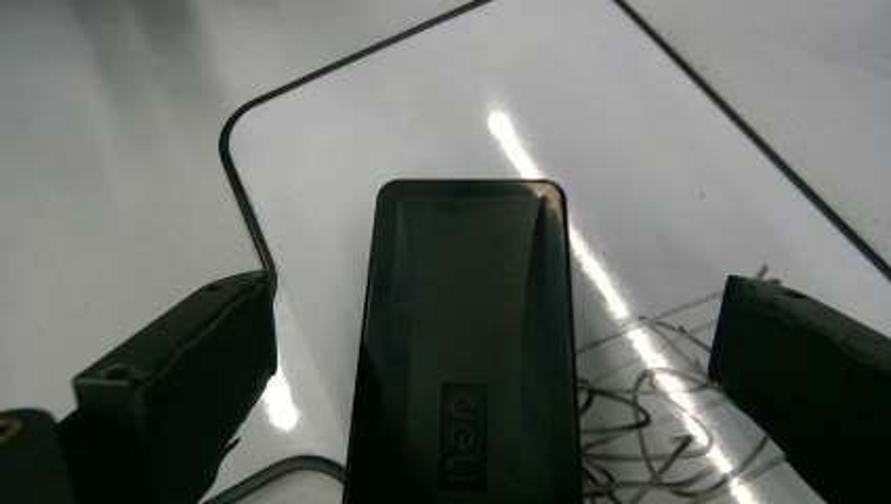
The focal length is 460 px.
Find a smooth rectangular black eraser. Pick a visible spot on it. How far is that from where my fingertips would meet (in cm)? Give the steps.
Where the fingertips would meet: pixel (480, 278), depth: about 11.2 cm
Smooth rectangular black eraser: pixel (465, 435), depth: about 9.6 cm
Forward = object depth - fingertip depth = 9.6 - 11.2 = -1.6 cm
Right of the fingertips: about -0.4 cm
Down from the fingertips: about 3.2 cm
Straight-line distance = sqrt(forward^2 + right^2 + down^2) = sqrt((-1.6)^2 + (-0.4)^2 + 3.2^2) = 3.6 cm
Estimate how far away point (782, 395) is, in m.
0.073
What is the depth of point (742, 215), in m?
0.141
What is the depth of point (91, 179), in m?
0.170
